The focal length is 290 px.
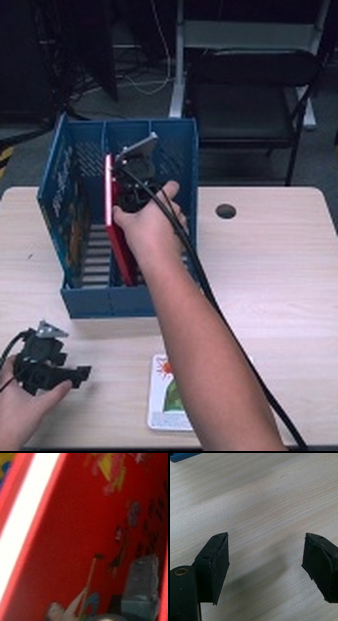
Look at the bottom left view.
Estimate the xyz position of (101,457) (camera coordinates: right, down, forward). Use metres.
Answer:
(0.006, -0.023, 0.087)

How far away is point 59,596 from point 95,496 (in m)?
0.030

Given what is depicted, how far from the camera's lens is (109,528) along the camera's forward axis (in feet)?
0.328

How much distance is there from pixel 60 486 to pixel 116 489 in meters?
0.031

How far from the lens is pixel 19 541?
0.221 feet

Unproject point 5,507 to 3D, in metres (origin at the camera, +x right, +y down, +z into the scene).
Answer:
(-0.016, -0.006, 0.070)

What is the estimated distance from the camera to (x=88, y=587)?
0.092 metres

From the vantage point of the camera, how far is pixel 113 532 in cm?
10.3

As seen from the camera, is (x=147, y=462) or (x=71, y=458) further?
(x=147, y=462)

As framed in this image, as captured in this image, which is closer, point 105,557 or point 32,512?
point 32,512

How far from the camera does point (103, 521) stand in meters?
0.094

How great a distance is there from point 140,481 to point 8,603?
7.6cm

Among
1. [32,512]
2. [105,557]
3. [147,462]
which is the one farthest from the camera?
[147,462]

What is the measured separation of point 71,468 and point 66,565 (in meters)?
0.025

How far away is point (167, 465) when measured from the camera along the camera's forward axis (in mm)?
150

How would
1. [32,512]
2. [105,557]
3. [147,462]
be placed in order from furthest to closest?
[147,462] → [105,557] → [32,512]

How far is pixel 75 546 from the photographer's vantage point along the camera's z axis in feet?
0.269

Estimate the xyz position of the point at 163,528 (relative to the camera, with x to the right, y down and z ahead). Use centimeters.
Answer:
(4.6, -0.5, 16.5)

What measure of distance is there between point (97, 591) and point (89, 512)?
0.076 feet

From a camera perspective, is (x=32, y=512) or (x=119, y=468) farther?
(x=119, y=468)

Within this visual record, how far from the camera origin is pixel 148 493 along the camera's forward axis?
0.427 ft

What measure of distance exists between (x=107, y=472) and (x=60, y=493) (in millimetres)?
24

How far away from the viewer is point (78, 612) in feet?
0.263
